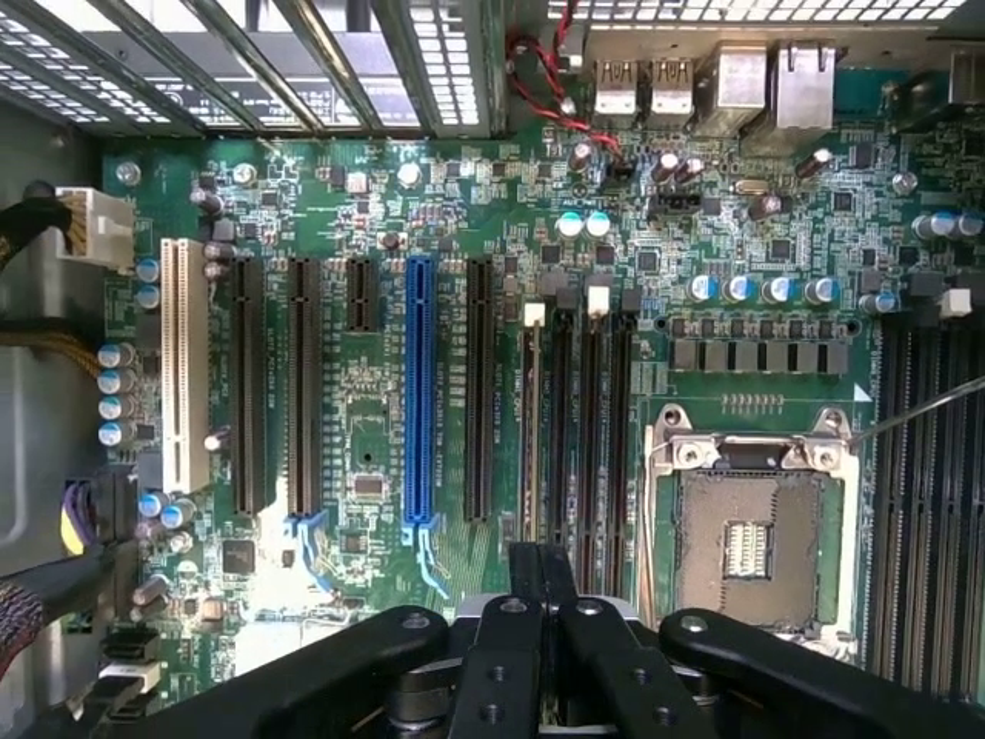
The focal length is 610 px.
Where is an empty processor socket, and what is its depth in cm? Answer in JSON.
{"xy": [748, 551], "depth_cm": 21.2}
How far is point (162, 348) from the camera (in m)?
0.202
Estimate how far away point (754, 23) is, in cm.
16.8
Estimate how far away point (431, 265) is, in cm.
20.8
